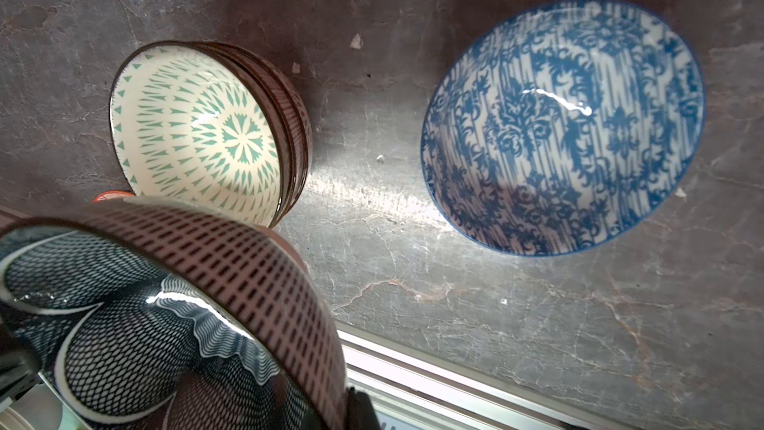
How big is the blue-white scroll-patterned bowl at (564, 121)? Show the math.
True span: about 11.5 cm
Edges: (492, 30), (634, 225)
Apparent span = sqrt((634 - 492)^2 + (225 - 30)^2) = 241 px
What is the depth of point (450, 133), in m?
0.203
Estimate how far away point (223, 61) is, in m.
0.162
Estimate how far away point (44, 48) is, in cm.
30.8
